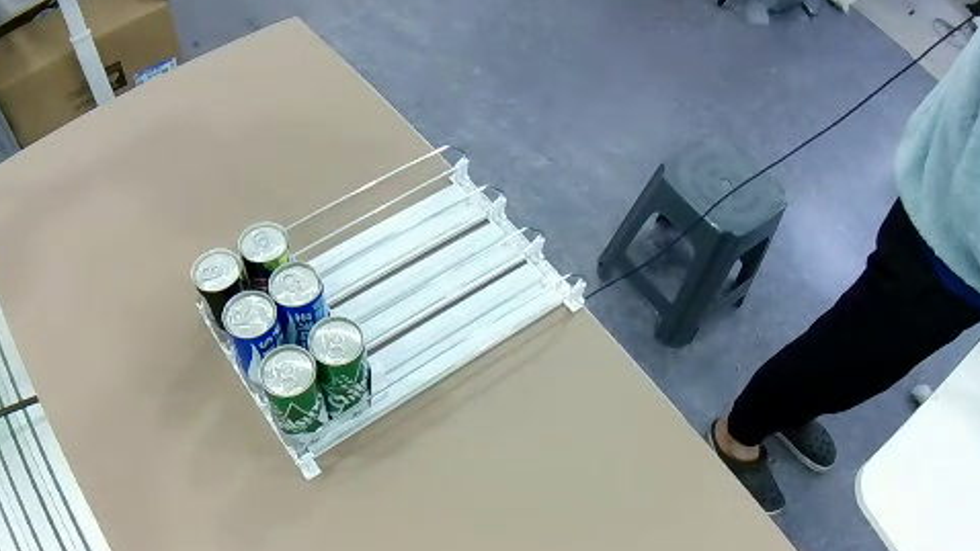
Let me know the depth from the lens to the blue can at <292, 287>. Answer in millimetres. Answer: 686 mm
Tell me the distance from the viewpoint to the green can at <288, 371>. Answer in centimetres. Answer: 64.9 cm
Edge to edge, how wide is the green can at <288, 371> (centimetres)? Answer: 4.4 cm
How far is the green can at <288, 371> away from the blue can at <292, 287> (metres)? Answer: 0.088 m
